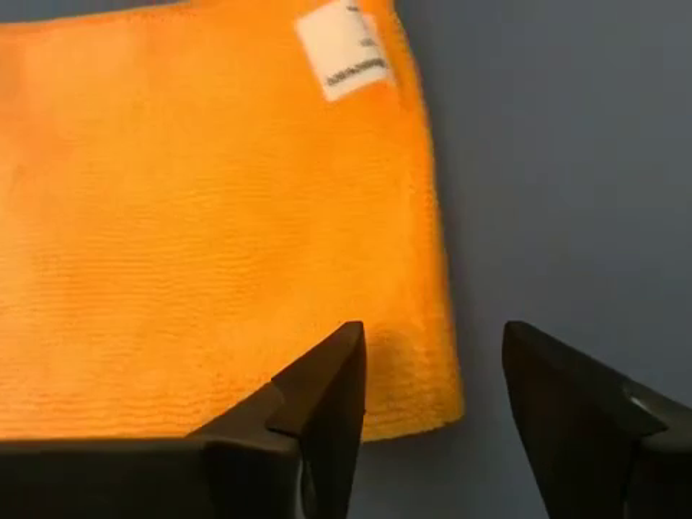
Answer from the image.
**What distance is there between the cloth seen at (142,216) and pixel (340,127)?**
6.9 centimetres

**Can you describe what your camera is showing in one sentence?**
An orange cloth with a white tag lies on a plain dark grey-blue surface, with my two dark gripper fingers at the bottom of the view.

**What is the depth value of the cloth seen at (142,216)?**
15.3 centimetres

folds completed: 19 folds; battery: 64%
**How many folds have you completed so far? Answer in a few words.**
19 folds

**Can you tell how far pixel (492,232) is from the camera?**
13.6 centimetres

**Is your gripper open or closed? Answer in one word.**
Open

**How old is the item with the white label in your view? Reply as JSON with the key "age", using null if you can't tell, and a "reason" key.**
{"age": null, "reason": "The photo can't show how old it is."}

